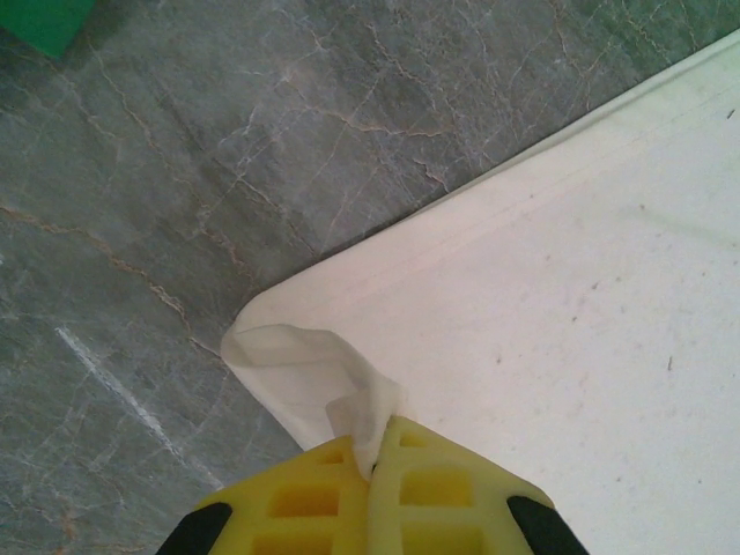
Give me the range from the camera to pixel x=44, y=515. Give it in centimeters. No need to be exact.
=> Pixel x=44, y=515 sits about 16 cm away.
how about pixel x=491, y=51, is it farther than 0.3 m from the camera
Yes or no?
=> No.
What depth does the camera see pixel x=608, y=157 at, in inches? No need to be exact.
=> 7 in or so.
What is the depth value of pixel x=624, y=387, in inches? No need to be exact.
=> It's roughly 9 in from the lens.
